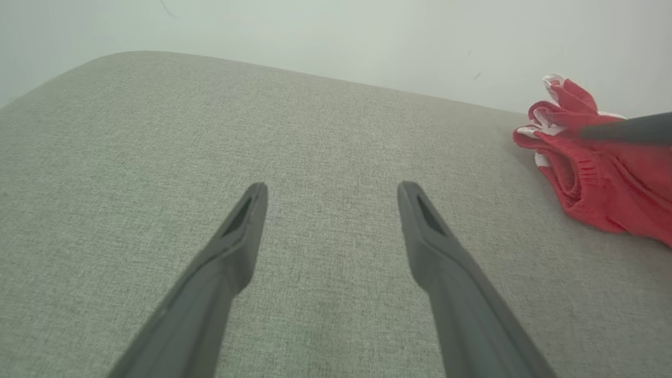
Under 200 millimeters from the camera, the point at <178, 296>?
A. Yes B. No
A

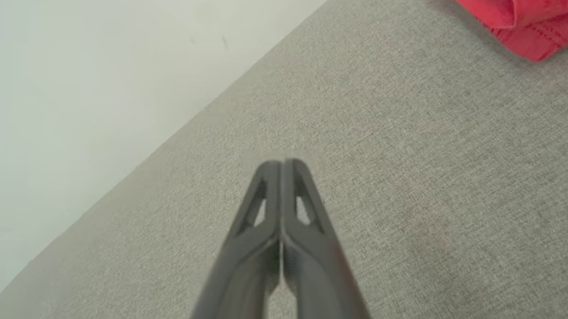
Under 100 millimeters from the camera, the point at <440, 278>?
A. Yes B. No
B

